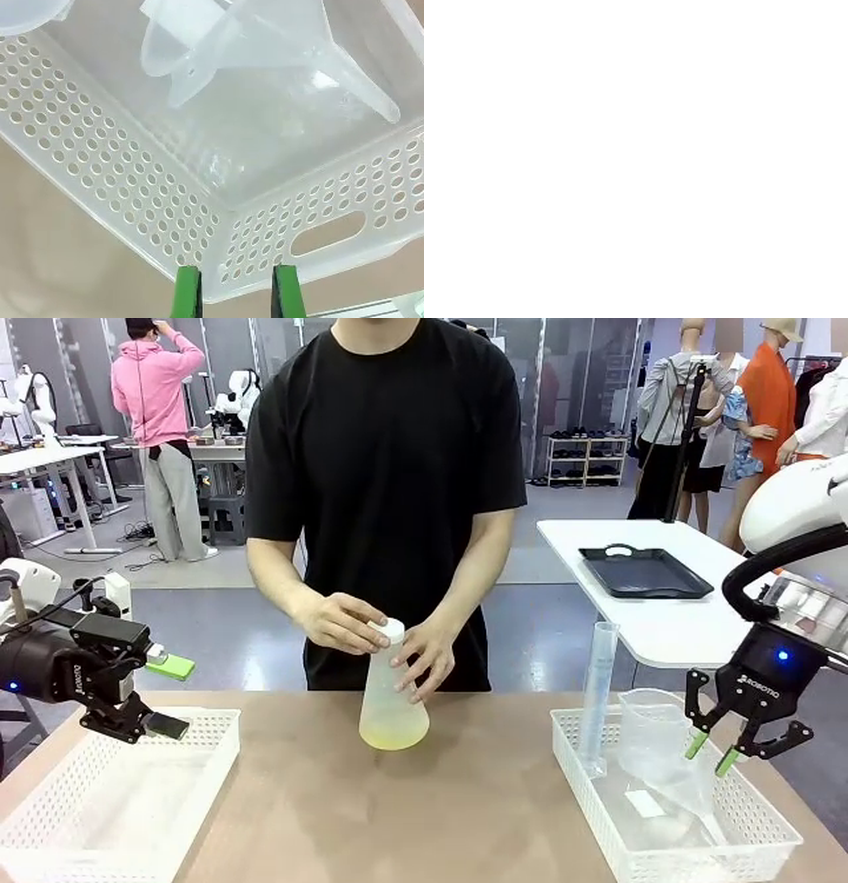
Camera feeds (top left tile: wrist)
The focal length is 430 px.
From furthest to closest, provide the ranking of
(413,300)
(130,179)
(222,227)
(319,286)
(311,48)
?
(413,300) → (319,286) → (222,227) → (130,179) → (311,48)

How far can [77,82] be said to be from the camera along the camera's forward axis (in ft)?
0.928

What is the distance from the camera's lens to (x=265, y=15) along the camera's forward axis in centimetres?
23.1

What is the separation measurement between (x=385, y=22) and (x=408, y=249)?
0.184m

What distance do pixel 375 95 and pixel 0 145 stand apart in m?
0.324

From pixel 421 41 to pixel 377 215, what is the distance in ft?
0.361

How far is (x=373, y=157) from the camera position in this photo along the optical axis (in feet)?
0.845

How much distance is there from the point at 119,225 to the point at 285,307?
0.166 meters

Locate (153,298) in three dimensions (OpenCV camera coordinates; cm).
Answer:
(-6.7, 15.7, 46.3)

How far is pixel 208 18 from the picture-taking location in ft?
0.790

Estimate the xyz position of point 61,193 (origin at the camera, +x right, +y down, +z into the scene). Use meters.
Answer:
(-0.143, 0.032, 0.388)

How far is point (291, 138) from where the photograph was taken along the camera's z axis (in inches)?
10.92

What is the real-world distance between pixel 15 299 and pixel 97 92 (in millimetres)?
484

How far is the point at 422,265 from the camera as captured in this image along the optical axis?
31.3 centimetres

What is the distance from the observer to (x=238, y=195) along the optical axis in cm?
32.2

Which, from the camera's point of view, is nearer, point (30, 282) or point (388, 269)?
point (388, 269)

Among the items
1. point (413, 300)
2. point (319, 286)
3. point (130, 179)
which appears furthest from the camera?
point (413, 300)

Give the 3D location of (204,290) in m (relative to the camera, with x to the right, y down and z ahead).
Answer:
(-0.006, 0.091, 0.287)

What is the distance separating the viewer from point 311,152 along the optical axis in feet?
0.915

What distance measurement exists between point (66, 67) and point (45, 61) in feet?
0.053

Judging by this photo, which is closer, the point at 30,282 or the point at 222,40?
the point at 222,40

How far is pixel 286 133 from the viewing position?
27.6 centimetres

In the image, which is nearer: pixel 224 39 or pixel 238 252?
pixel 224 39
